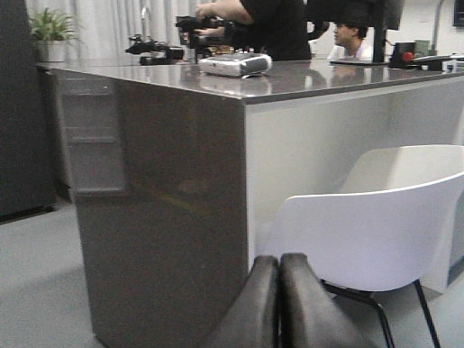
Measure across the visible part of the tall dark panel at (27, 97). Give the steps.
True span ~ 110.1 cm
Endpoints: (27, 16), (27, 215)
Span in the image = 215 - 16 = 199 px
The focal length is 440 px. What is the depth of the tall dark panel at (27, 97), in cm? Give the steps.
Depth = focal length * true span / span in the image = 440 * 110.1 / 199 = 243.4 cm
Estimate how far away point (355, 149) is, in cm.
170.9
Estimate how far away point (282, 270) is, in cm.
10.4
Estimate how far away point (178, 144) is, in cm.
95.8
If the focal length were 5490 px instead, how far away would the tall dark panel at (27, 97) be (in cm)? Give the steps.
Depth = focal length * true span / span in the image = 5490 * 110.1 / 199 = 3037.4 cm
